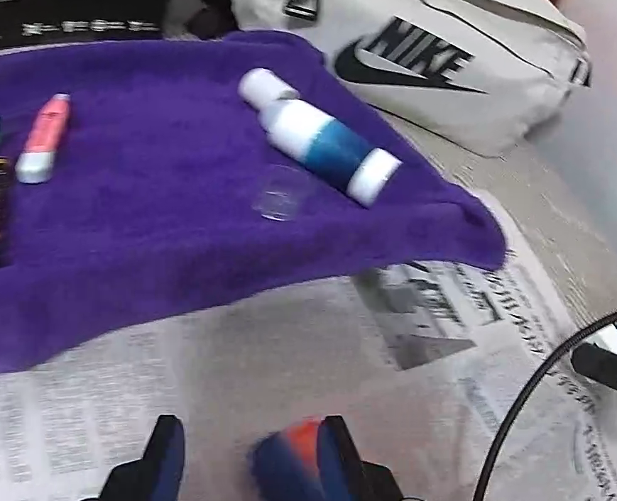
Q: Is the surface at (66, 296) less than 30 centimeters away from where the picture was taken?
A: Yes.
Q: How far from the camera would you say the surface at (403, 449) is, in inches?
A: Approx. 6.5 inches.
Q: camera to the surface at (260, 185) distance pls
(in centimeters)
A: Approx. 24.9 centimeters.
